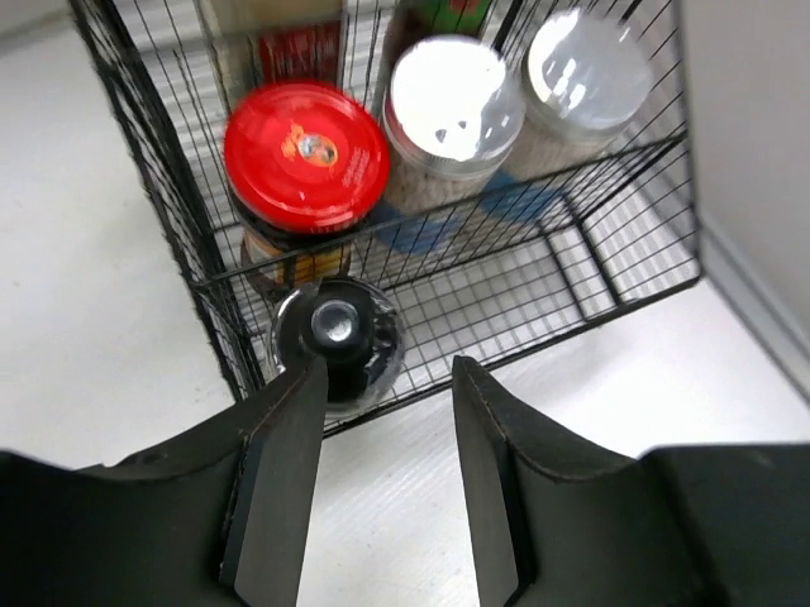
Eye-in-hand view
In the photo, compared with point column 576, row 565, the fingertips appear higher.
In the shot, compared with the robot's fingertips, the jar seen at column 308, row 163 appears higher.
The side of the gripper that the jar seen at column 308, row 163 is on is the left.
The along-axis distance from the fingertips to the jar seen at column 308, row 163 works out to 8.7 cm.
